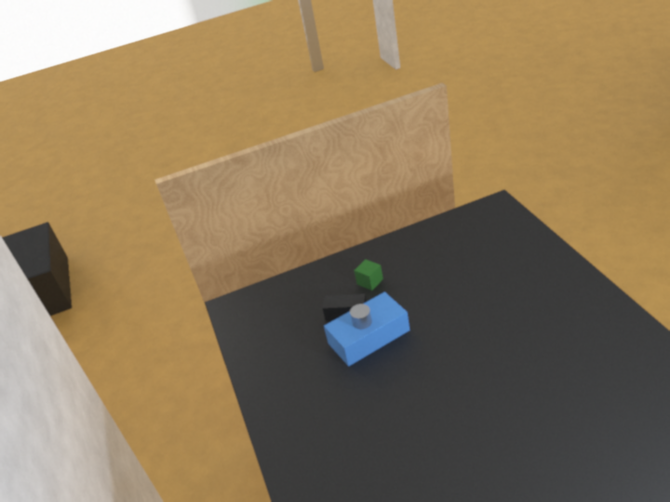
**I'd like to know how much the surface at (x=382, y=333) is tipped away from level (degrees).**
90

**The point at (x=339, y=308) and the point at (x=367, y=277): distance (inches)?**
4

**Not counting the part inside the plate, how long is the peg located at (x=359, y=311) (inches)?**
1

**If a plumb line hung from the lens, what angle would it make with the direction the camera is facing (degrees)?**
52

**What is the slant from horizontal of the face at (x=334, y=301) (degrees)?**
0

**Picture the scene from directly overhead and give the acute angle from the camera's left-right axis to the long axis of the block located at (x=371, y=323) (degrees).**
31

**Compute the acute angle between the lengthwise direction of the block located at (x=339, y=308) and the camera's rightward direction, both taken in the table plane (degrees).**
6

